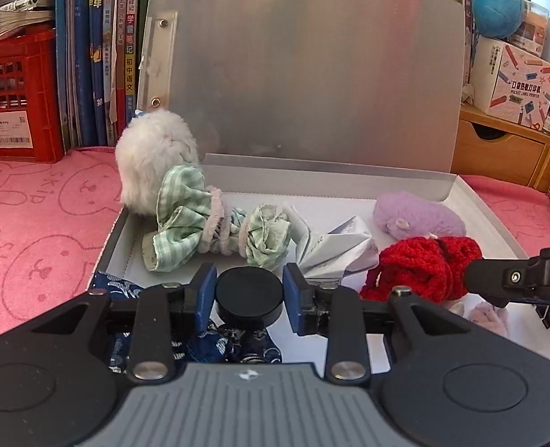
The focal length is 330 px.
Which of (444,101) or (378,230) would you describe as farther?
(444,101)

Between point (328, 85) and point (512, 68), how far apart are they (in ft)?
0.816

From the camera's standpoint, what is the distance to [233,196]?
0.918 feet

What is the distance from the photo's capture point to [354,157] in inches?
12.38

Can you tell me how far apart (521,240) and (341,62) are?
0.268m

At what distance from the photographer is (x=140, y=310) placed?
84mm

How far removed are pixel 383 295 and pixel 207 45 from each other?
0.807 ft

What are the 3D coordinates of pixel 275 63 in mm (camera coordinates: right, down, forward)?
(2, -143, 277)

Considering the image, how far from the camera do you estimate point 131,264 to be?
0.644 ft

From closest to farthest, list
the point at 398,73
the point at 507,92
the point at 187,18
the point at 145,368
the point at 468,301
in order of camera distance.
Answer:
the point at 145,368
the point at 468,301
the point at 187,18
the point at 398,73
the point at 507,92

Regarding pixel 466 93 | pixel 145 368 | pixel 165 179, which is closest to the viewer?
pixel 145 368

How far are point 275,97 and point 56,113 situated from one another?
22.2cm

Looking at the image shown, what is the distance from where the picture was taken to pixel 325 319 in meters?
0.102

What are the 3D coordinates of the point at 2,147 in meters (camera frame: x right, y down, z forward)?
(-0.301, -0.078, 0.273)

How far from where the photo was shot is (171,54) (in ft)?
0.846

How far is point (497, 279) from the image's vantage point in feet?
0.460

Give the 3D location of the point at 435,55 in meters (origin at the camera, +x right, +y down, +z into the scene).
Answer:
(0.164, -0.162, 0.276)

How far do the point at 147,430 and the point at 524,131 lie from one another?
0.482m

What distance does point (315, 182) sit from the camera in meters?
0.290

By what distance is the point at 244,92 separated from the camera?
11.17 inches

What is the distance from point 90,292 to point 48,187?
0.229m

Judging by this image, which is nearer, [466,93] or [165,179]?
[165,179]
